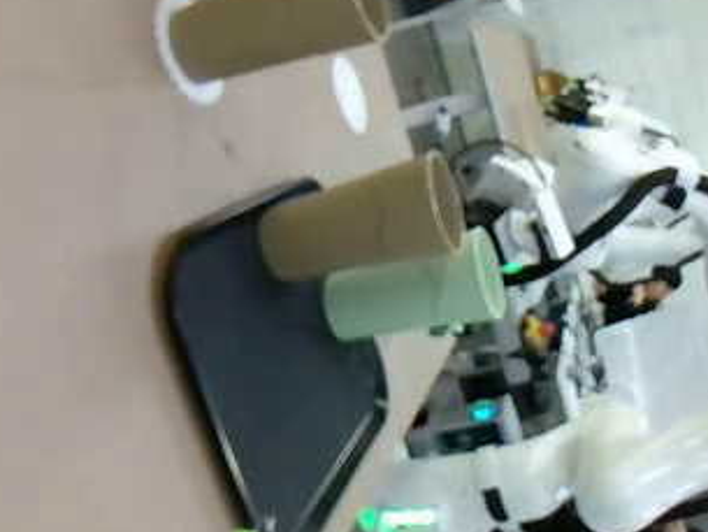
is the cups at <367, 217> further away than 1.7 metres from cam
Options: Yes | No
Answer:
No
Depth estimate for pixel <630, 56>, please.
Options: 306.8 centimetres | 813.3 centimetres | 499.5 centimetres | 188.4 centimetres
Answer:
499.5 centimetres
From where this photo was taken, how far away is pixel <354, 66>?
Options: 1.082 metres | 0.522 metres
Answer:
1.082 metres
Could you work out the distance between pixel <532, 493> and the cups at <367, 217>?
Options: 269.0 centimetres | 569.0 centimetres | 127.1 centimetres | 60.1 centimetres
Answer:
60.1 centimetres
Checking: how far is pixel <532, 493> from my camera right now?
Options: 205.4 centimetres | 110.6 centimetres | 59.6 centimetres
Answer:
110.6 centimetres
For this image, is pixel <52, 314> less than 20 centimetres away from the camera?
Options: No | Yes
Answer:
No
